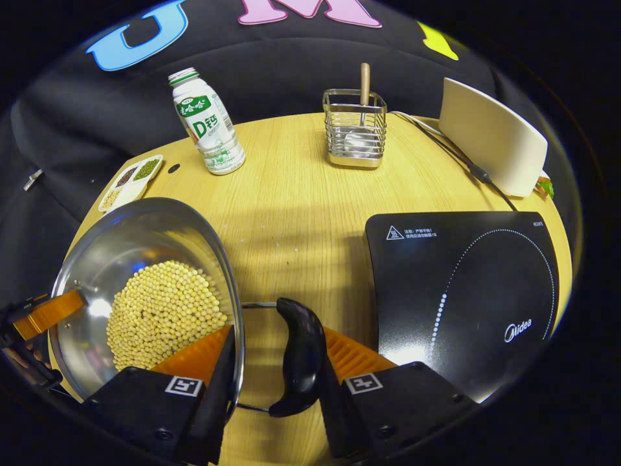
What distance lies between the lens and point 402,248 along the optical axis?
0.466 feet

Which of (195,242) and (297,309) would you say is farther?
(195,242)

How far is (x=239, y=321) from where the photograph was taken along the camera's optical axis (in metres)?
0.100

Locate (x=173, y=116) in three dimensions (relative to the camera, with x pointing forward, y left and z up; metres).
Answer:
(0.404, 0.366, 0.392)

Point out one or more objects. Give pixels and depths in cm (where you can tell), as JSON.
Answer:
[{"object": "white bottle", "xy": [205, 123], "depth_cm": 20.9}, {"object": "black induction cooktop", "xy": [464, 285]}, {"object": "beans", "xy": [160, 310], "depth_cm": 15.4}, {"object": "wire rack", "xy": [354, 133]}, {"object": "white toaster", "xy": [493, 145]}]

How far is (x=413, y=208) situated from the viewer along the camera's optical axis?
0.738 ft

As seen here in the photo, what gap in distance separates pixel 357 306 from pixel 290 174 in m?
0.209

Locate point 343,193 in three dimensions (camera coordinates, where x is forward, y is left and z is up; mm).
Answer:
(247, -42, 54)

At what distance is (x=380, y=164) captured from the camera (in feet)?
0.867

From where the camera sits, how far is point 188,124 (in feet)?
0.670

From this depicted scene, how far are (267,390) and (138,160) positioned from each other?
676mm

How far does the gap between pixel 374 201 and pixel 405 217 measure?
8.4 cm

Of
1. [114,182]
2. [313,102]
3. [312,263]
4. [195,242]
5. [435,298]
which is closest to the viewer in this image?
[435,298]

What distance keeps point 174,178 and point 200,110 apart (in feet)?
0.574

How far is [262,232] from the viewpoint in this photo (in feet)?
0.732

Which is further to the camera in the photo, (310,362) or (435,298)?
(435,298)

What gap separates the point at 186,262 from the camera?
0.592 ft

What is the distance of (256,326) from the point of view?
0.163 m
